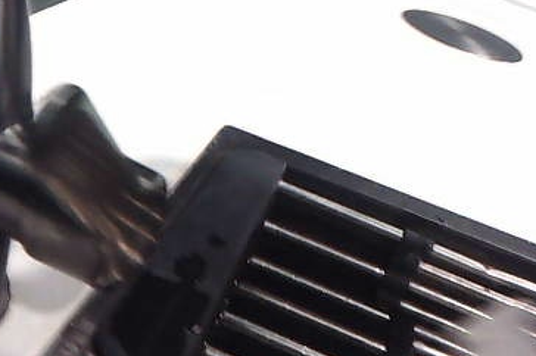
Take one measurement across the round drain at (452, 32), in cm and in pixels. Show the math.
Actual size ≈ 16.6 cm
Edges: (402, 15), (520, 55)
Apparent size = √((520 - 402)² + (55 - 15)²) = 125 px
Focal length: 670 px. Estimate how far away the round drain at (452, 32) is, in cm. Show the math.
Depth = focal length × actual size / apparent size = 670 × 16.6 / 125 = 89.0 cm
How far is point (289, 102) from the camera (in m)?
0.552
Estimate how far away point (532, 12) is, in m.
1.193
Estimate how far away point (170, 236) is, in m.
0.339
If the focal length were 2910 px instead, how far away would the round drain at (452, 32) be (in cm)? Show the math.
Depth = focal length × actual size / apparent size = 2910 × 16.6 / 125 = 386.4 cm
